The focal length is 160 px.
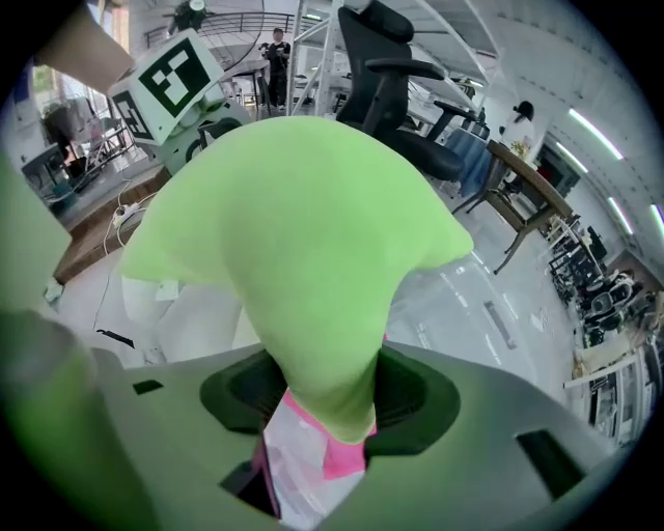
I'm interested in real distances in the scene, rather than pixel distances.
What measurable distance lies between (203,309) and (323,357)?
1.262 ft

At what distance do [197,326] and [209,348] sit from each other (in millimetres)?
66

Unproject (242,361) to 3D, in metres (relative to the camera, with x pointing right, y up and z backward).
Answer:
(-0.045, -0.052, -0.068)

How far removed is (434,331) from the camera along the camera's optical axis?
0.500m

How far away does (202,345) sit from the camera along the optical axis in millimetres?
263

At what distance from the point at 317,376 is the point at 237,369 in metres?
0.046

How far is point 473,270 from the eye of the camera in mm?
354

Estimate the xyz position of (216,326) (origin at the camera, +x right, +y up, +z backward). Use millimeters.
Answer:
(-252, -145, -294)

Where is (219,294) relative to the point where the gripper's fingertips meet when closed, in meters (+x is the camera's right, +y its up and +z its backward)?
(-0.267, -0.028, -0.238)

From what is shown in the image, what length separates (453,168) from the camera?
0.465 m

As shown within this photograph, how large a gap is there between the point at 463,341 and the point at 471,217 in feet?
4.757

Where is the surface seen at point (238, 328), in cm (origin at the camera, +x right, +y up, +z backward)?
(-19.2, -14.1, -29.2)

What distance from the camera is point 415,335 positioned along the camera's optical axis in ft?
1.645

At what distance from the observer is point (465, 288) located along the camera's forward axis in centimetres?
38.3

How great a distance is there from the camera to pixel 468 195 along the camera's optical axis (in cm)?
142.9

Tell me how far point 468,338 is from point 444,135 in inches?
80.44

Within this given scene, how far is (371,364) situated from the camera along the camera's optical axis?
3.39 inches

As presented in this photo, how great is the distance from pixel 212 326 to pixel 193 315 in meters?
0.063

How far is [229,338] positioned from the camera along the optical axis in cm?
28.1
